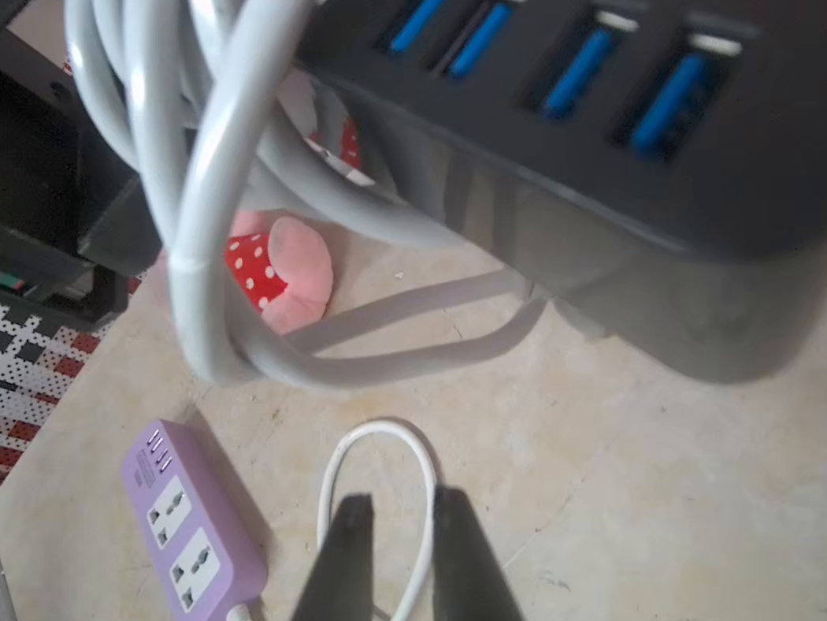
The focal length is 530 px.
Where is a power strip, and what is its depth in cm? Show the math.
Position in the image: (205, 554)
Edges: (147, 549), (235, 509)
Size in pixels = √((235 − 147)² + (549 − 509)²) = 97 px
Real size ≈ 6.5 cm
Depth = focal length × real size ÷ size in pixels = 530 × 6.5 ÷ 97 = 35.5 cm
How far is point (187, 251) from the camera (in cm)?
7.0
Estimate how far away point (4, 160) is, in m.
0.13
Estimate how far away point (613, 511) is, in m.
0.27
